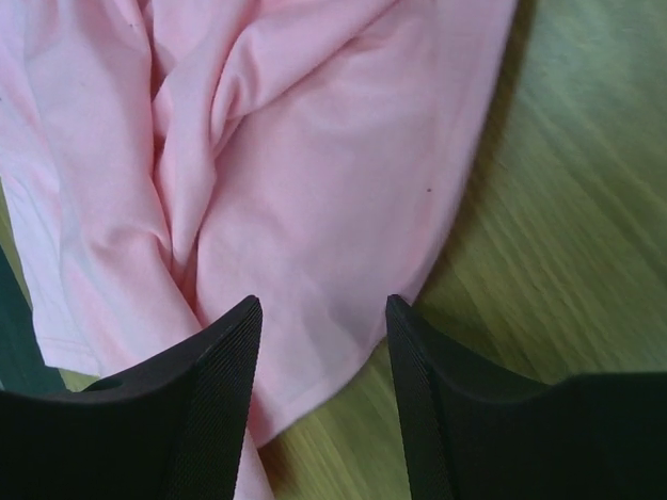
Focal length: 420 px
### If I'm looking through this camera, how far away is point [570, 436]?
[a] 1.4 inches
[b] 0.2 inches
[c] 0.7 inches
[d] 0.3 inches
[a] 1.4 inches

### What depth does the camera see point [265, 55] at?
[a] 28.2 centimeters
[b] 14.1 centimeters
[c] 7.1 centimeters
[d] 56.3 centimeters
[b] 14.1 centimeters

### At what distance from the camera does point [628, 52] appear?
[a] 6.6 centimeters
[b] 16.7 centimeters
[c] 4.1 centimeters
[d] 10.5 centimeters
[d] 10.5 centimeters

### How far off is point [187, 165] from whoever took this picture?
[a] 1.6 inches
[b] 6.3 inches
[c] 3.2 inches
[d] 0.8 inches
[b] 6.3 inches

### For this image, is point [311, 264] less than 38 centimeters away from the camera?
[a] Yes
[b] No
[a] Yes

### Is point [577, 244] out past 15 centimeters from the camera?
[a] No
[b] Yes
[a] No

